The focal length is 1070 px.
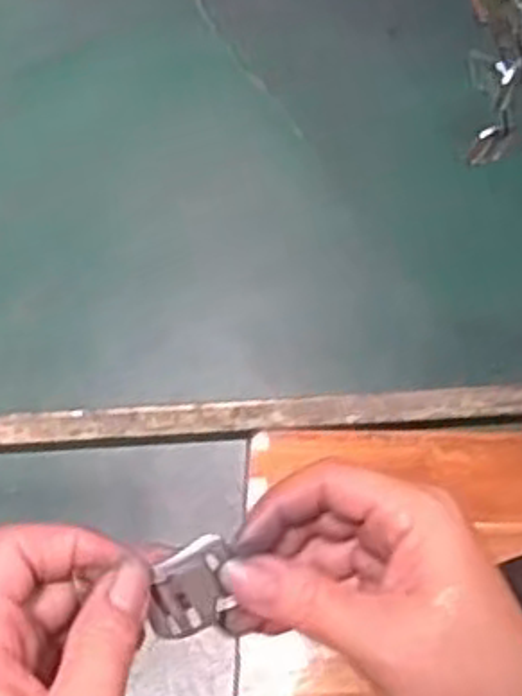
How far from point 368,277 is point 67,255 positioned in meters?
0.411

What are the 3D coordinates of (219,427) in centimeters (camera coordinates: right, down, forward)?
(-3.8, 7.3, 103.3)

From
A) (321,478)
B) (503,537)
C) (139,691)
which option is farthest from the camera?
(139,691)

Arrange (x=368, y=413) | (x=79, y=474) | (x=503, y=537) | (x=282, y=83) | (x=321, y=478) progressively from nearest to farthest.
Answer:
(x=321, y=478), (x=503, y=537), (x=368, y=413), (x=79, y=474), (x=282, y=83)

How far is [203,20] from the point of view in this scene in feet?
5.080

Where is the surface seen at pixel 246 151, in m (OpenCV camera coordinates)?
(-0.020, -0.269, 1.446)

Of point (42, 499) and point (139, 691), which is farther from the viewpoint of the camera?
point (42, 499)

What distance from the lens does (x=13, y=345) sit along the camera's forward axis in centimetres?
146.2

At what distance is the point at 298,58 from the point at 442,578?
1.370m

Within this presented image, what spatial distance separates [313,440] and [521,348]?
0.727 meters

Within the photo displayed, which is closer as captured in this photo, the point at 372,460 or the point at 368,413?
the point at 372,460

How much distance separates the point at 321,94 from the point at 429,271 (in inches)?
13.23

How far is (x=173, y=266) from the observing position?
57.75 inches

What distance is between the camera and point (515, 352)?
138.8 cm

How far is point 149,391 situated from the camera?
1.464 m

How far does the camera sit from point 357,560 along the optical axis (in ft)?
1.314

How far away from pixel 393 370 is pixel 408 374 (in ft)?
0.065

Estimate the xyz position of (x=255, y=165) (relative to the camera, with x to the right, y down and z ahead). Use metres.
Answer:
(-0.008, -0.248, 1.442)

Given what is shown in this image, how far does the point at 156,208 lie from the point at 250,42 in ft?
1.242

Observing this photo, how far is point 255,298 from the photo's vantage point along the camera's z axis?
4.766ft

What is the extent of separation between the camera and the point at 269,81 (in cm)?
161.7

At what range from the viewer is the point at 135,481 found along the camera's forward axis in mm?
1381

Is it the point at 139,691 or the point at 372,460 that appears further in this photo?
the point at 139,691
